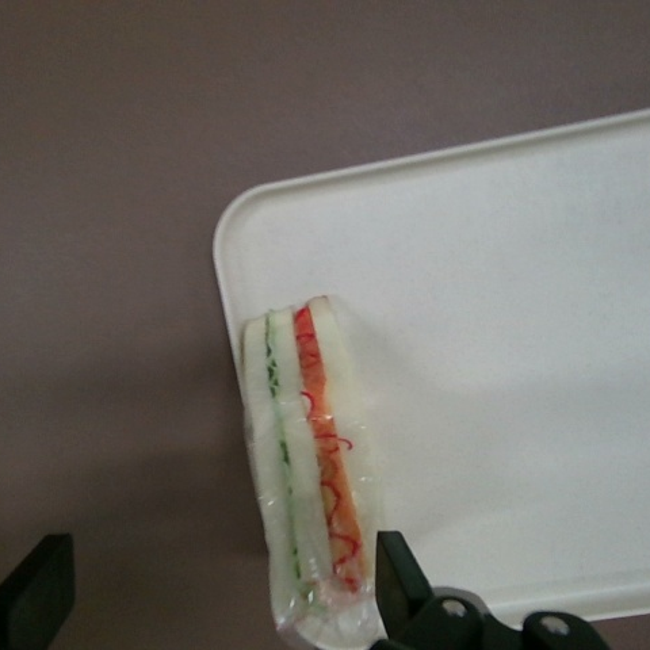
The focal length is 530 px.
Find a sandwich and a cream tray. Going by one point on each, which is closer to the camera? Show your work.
Sandwich: at (310, 459), depth ≈ 22.4 cm
Cream tray: at (539, 312), depth ≈ 27.8 cm
Comparison: 22.4 < 27.8
Closer: sandwich
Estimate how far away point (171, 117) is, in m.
0.278
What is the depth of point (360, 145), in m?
0.274
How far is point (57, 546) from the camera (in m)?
0.131
